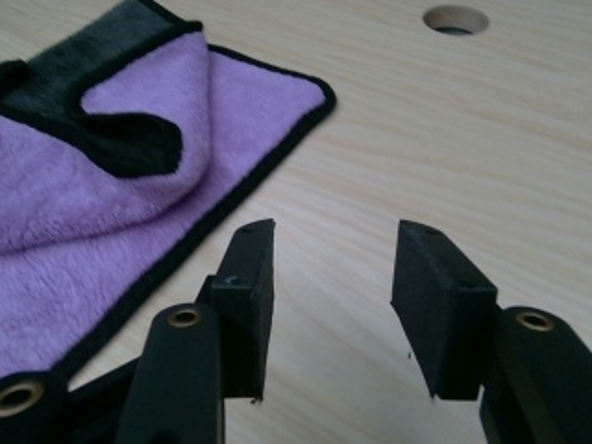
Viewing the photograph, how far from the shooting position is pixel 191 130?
219mm

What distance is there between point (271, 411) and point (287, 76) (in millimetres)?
208

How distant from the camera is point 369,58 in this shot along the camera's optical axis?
281 millimetres

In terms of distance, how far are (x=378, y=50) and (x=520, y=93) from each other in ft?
0.32

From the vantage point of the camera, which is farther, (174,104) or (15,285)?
(174,104)

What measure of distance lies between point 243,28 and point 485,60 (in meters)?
0.18

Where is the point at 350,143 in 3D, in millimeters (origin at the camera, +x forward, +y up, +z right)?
(228, 44, 31)

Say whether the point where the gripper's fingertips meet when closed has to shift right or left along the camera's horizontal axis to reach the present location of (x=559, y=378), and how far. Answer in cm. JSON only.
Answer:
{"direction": "right", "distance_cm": 2.8}

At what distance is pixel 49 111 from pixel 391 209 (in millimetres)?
212

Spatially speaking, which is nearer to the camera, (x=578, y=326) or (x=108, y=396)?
(x=108, y=396)

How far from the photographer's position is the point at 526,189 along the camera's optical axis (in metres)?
0.20

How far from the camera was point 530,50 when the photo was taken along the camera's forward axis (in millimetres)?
278

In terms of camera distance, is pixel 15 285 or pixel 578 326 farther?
pixel 15 285

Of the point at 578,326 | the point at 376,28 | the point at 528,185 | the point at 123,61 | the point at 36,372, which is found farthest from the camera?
the point at 376,28

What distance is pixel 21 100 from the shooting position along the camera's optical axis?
248mm

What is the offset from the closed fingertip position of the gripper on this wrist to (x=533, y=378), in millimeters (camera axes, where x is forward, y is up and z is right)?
(-56, -16, 25)

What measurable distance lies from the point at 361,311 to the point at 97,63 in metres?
0.24

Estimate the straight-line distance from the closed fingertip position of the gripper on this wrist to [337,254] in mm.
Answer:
72

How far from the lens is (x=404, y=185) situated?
20.6cm

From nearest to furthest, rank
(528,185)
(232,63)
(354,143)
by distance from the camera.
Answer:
1. (528,185)
2. (354,143)
3. (232,63)

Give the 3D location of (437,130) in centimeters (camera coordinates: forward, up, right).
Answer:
(23.2, 5.3, 8.2)

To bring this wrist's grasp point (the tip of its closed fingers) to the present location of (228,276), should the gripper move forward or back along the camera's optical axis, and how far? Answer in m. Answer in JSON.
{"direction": "back", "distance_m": 0.036}

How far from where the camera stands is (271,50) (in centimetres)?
29.3

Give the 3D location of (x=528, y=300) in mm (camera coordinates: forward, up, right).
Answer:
(165, -32, 96)

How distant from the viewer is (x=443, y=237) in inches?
3.60

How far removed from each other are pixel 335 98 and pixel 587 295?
168 millimetres

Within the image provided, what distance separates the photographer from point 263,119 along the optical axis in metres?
0.24
